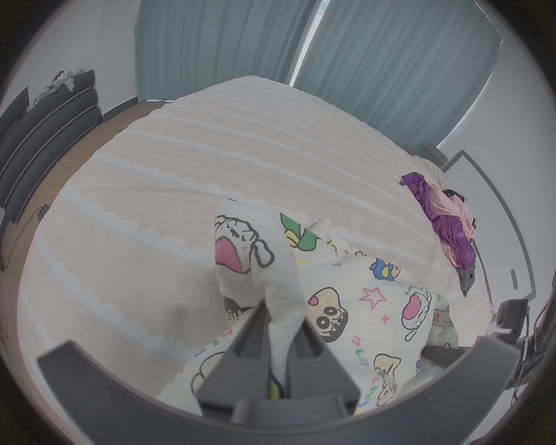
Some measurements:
From where the picture was taken, the point at (302, 156) is about 265 millimetres away.
Looking through the camera, the point at (170, 179) is about 153 millimetres away.
Measured point to point, the point at (245, 140) and the point at (404, 177) are 550 millimetres apart.
In camera coordinates, the point at (398, 173) has a depth of 458 millimetres.
The distance between the lens and the point at (404, 177) is 430 millimetres.
